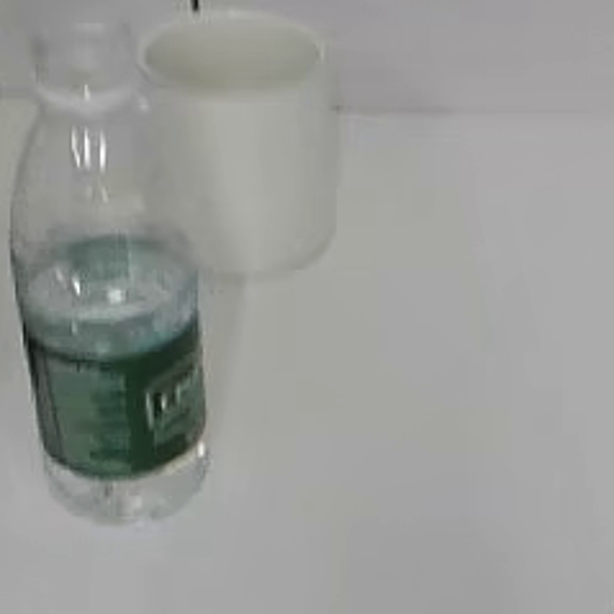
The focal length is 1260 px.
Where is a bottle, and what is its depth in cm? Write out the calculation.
Location: (104, 276)
Edges: (16, 287), (191, 260)
Apparent size = √((191 − 16)² + (287 − 260)²) = 177 px
Actual size ≈ 5.2 cm
Depth = focal length × actual size ÷ apparent size = 1260 × 5.2 ÷ 177 = 37.0 cm
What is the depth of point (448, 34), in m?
0.61
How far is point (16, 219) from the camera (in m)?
0.36
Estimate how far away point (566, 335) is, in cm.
50.1
